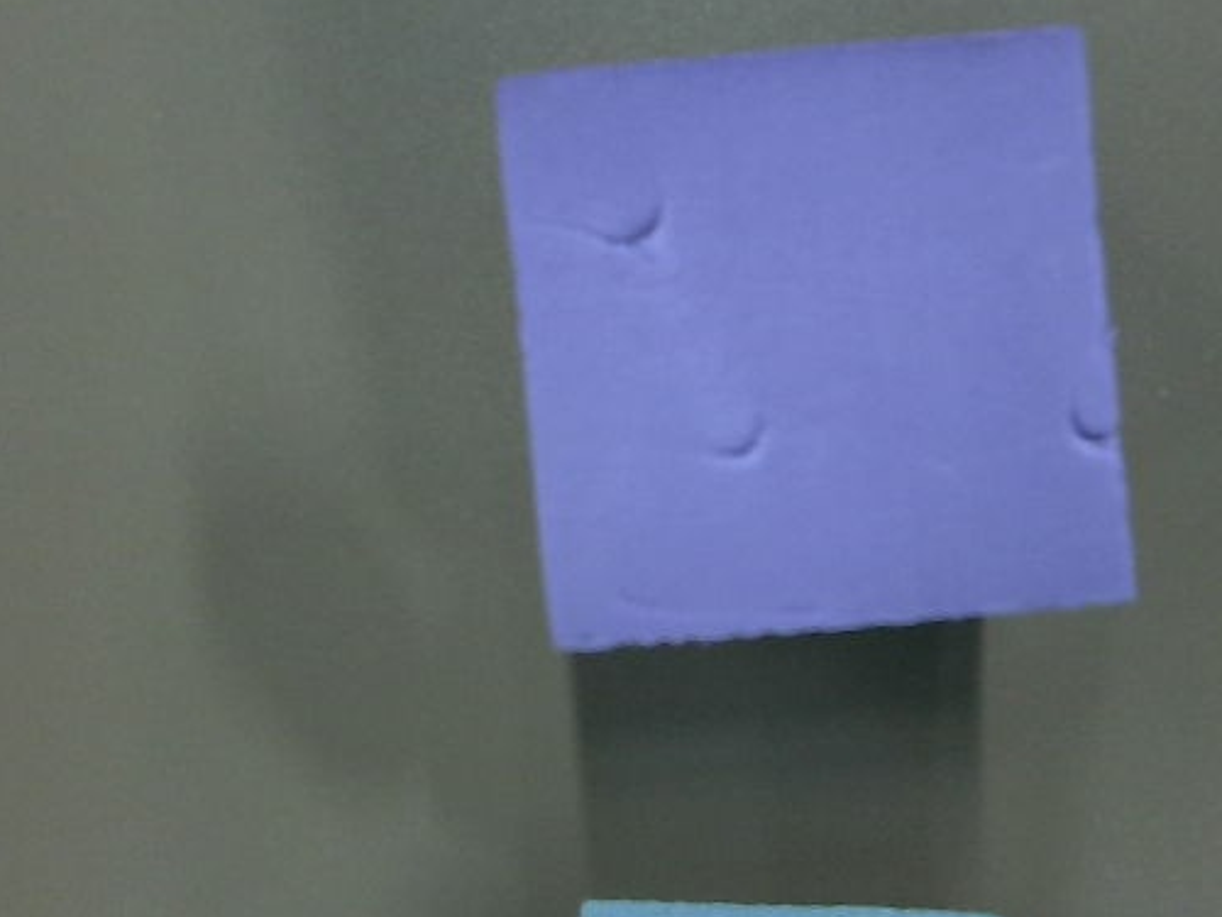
Input: How wide must the gripper open to fit around the purple block @ column 822, row 382 (meters)? Answer in a sentence.
Output: The purple block @ column 822, row 382 is approximately 0.058 m in width.
Input: From the camera, how far is the purple block @ column 822, row 382 (meters)? Answer in a sentence.
Output: Relative to the camera, the purple block @ column 822, row 382 sits at a depth of 0.112 m.
